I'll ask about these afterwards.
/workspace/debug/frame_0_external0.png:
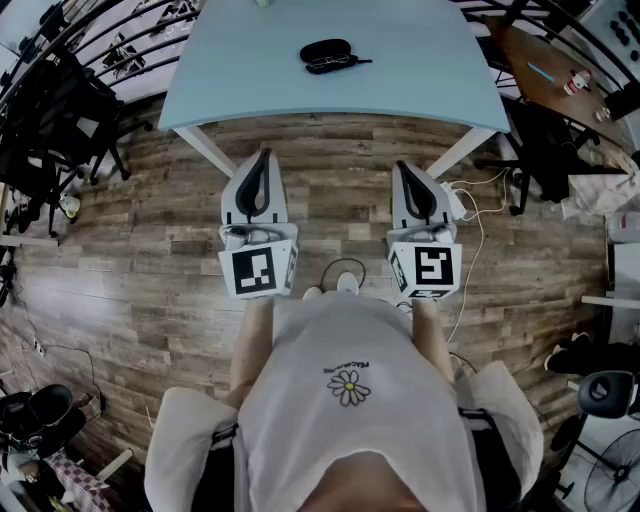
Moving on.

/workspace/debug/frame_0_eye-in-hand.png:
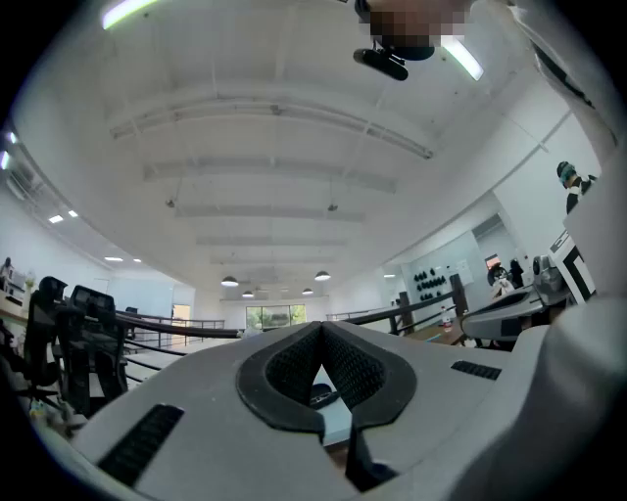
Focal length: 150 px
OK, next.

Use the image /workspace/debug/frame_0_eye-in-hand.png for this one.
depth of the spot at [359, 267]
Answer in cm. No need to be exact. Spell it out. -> four hundred ninety-eight centimetres
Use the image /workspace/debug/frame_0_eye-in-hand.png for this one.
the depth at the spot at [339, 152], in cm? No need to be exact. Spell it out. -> two hundred thirty-three centimetres
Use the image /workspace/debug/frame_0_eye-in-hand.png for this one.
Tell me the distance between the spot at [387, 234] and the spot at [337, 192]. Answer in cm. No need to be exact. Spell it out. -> one hundred sixty-eight centimetres
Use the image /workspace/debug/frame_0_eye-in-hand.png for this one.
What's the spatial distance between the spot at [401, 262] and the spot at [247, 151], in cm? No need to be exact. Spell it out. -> five hundred twenty-five centimetres
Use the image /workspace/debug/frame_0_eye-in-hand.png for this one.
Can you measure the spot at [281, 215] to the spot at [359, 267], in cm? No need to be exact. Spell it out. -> three hundred eight centimetres
